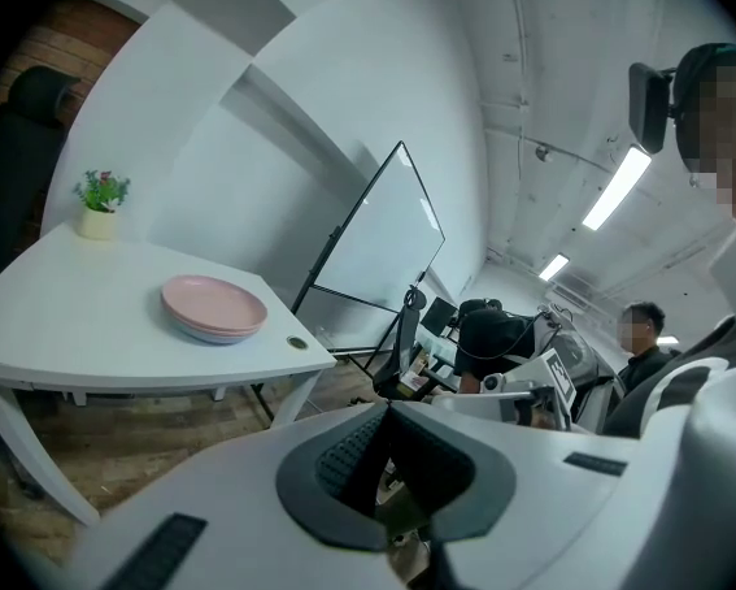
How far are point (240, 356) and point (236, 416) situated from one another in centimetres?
93.3

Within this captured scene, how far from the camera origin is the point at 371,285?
1421mm

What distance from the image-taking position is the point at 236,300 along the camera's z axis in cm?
50.9

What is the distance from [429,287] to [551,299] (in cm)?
394.8

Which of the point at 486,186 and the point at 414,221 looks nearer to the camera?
the point at 414,221

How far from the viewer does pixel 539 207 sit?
2405 millimetres

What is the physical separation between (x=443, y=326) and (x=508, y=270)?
3.696 metres

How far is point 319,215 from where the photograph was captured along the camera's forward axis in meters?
1.184

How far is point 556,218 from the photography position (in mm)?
2319

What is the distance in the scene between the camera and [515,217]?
9.915 ft

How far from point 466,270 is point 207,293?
435.7 centimetres

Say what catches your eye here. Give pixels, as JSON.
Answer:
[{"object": "small potted plant", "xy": [100, 204]}, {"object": "wooden floor", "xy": [127, 445]}, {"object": "white table", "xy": [59, 325]}]

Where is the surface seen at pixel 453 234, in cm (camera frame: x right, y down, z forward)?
(117.6, -85.5, 252.2)

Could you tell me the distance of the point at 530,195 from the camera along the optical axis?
233.9 centimetres

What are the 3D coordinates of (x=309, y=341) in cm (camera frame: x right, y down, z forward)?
(-18.8, 14.6, 60.7)

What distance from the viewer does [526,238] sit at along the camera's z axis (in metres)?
3.324

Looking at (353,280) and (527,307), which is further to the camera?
(527,307)

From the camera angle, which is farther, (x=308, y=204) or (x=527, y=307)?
(x=527, y=307)
